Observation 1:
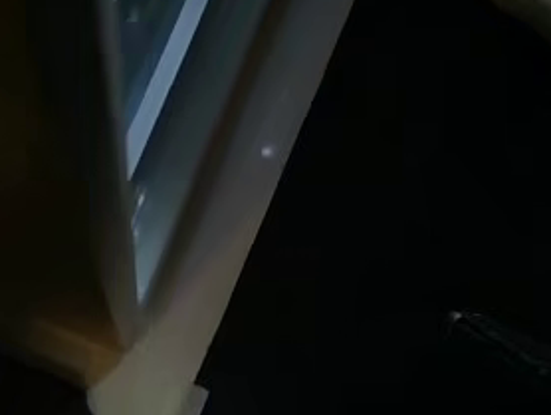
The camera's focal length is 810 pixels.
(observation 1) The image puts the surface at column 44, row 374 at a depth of 58.4 cm.
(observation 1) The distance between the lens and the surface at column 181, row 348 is 61.0 cm.
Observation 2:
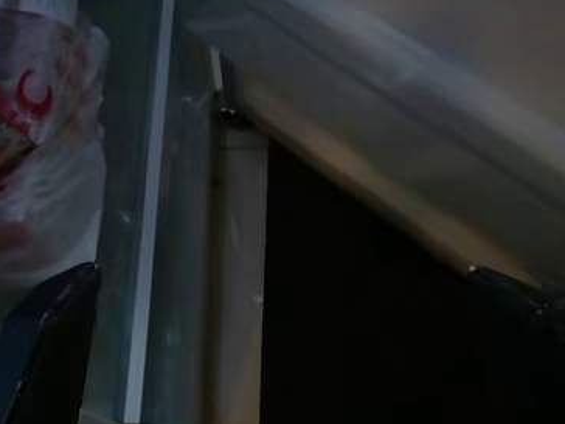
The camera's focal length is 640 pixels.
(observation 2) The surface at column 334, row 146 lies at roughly 66.4 cm from the camera.
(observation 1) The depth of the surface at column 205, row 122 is 57.6 cm.
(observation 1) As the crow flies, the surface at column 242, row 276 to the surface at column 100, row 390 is 14.0 cm.
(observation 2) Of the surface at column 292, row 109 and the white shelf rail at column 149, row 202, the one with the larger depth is the surface at column 292, row 109.
